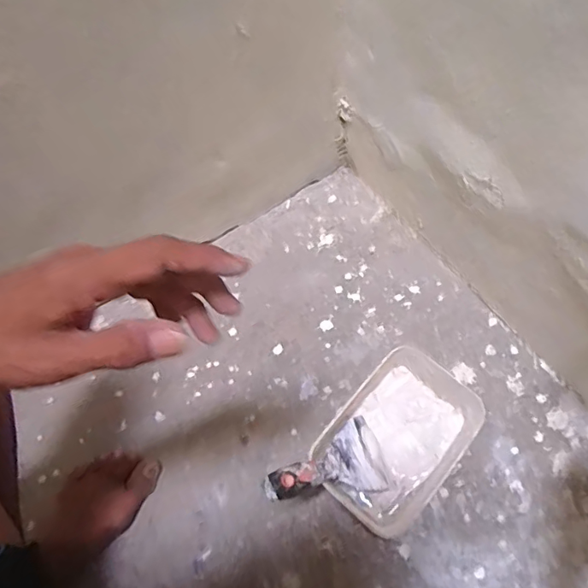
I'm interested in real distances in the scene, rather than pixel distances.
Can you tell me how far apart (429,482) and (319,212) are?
1.378 feet

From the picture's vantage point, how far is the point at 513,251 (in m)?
0.56

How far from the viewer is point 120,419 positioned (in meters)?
0.69

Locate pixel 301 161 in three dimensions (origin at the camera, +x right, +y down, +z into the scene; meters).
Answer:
(0.012, -0.194, 0.707)

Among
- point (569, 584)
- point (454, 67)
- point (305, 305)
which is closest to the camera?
point (454, 67)

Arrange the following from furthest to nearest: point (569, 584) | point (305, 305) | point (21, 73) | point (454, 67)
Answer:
point (305, 305)
point (569, 584)
point (454, 67)
point (21, 73)

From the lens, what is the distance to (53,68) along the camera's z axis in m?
0.43

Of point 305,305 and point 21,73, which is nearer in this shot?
point 21,73

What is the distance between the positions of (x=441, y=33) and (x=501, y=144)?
12.4cm

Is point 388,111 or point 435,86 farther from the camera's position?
point 388,111

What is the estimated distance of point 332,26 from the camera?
0.57 meters

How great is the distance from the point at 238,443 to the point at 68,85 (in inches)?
18.32

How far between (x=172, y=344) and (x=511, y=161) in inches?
15.73

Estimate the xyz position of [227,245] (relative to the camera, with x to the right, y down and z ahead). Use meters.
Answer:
(-0.106, -0.079, 0.793)

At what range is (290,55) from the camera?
1.894 feet

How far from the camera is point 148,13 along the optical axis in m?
0.43

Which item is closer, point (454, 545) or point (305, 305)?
point (454, 545)

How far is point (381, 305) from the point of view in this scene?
2.364 ft

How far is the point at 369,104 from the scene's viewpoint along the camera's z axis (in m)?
0.62

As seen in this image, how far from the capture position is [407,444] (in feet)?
2.09

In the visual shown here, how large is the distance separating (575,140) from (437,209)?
243 millimetres

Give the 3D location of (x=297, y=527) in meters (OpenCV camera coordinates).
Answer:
(0.006, 0.291, 0.622)

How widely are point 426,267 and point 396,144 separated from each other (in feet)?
0.65
